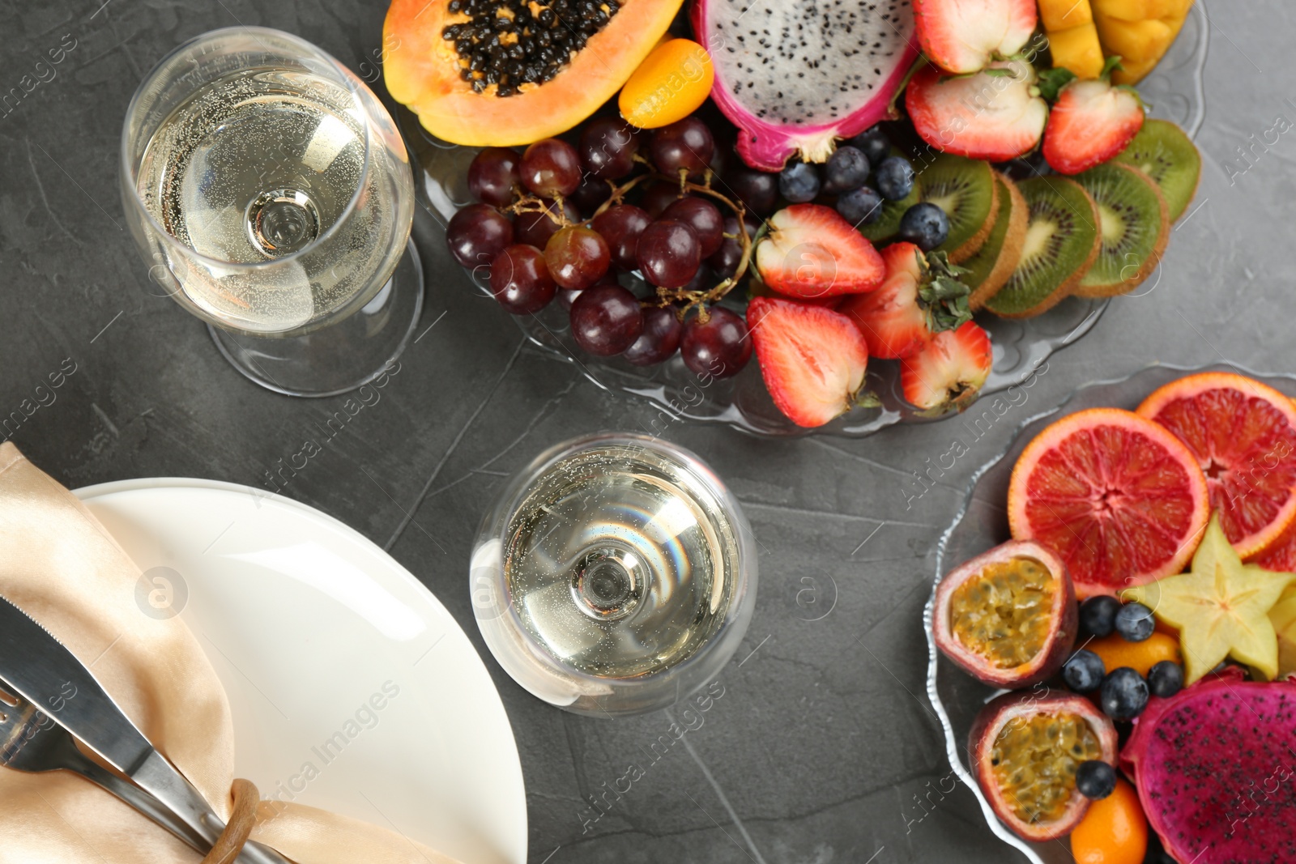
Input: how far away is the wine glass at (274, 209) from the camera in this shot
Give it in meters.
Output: 0.419
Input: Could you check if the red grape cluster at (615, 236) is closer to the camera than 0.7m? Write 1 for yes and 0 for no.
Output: 1
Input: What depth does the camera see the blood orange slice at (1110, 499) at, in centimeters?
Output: 47.0
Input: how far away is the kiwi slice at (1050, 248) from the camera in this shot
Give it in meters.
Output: 0.474
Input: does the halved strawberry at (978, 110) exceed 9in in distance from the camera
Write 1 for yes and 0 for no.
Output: 1
